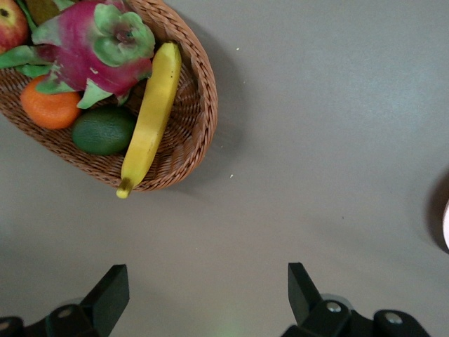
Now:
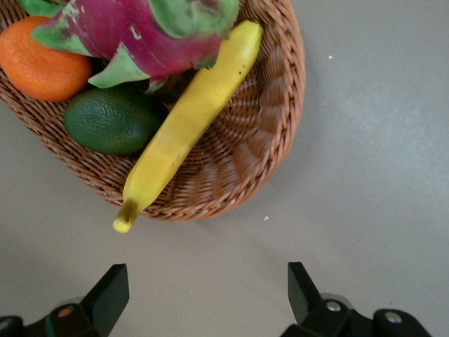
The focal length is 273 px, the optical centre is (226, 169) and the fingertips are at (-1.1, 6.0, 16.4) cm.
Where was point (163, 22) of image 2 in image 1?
[106, 60]
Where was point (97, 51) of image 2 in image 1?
[78, 87]
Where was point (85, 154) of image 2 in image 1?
[92, 158]
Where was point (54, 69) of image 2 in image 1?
[58, 106]
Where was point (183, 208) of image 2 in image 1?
[163, 177]
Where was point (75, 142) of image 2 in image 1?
[83, 153]
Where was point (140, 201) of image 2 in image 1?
[131, 177]
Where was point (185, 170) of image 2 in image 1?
[163, 154]
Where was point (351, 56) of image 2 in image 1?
[252, 44]
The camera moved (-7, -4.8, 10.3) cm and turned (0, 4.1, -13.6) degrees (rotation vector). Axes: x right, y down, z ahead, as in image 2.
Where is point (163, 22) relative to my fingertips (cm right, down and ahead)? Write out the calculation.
Same point in image 1: (106, 60)
Lens distortion: small
Corrected for the turn = (106, 60) rotated by (0, -4.1, 13.6) degrees = (113, 28)
Disparity in x = 113 - 163 = -50 px
Pixels from centre = 113 - 226 = -113 px
Depth = (focal length · move right - pixels from centre · move ahead) / disparity = (273 · (-7) - (-113) · 10.3) / (-50) = (-1911 - (-1163.9)) / (-50) = -747.1 / (-50) = 14.9 cm
Right of the camera = (x - centre x) · depth / focal length = (163 - 226) · 14.9 / 273 = -3.4 cm
Down from the camera = (y - centre y) · depth / focal length = (22 - 169) · 14.9 / 273 = -8.0 cm
From the fingertips = (right, down, depth) - fingertips = (-3.4, -8.0, 14.9) - (-1.1, 6.0, 16.4) = (-2.3, -14.0, -1.5) cm
If I closed now, would that point be between the fingertips? no
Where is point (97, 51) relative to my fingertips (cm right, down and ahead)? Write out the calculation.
Same point in image 1: (78, 87)
Lens distortion: small, but the point shifts too little to triangulate reliably
Depth by eye ≈ 18.4 cm
Right of the camera ≈ -8.8 cm
Down from the camera ≈ -8.1 cm
From the fingertips = (right, down, depth) - fingertips = (-8.8, -8.1, 18.4) - (-1.1, 6.0, 16.4) = (-7.7, -14.1, 2.0) cm
If I closed now, would that point be between the fingertips? no
